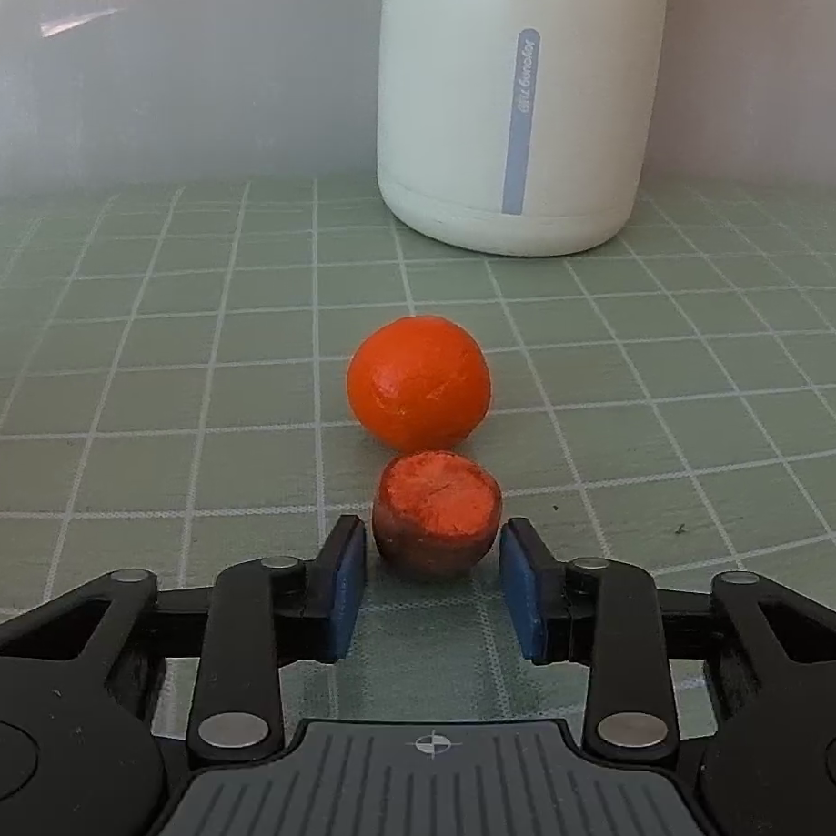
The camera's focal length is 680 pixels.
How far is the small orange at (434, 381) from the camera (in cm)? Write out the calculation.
Real size: about 3.9 cm
Edge pixels: (346, 389), (490, 377)
Size in pixels = sqrt((490 - 346)^2 + (389 - 377)^2) = 144 px
Distance = focal length * real size / size in pixels = 680 * 3.9 / 144 = 18.4 cm
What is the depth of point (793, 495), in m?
0.19
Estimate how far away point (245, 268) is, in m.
0.28
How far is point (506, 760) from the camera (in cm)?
5.7
